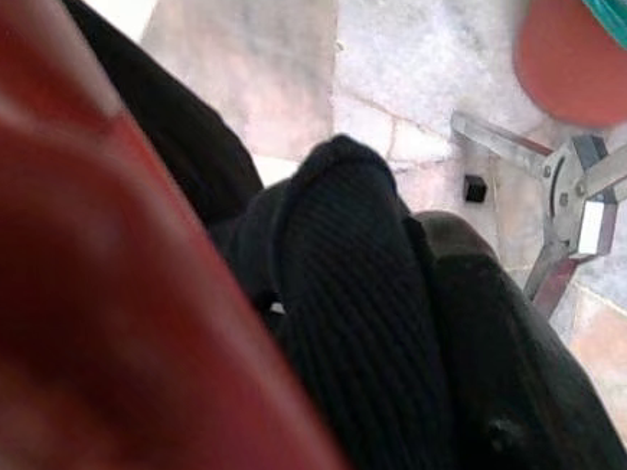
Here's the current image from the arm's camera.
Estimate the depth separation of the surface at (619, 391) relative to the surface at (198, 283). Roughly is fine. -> The gap is 23 in.
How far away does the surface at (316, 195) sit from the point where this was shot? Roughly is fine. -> About 3 in from the camera.
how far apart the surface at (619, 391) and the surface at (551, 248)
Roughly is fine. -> It comes to 13 in.
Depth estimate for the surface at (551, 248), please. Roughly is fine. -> I'd estimate 16 in.
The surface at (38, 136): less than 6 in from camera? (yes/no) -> yes
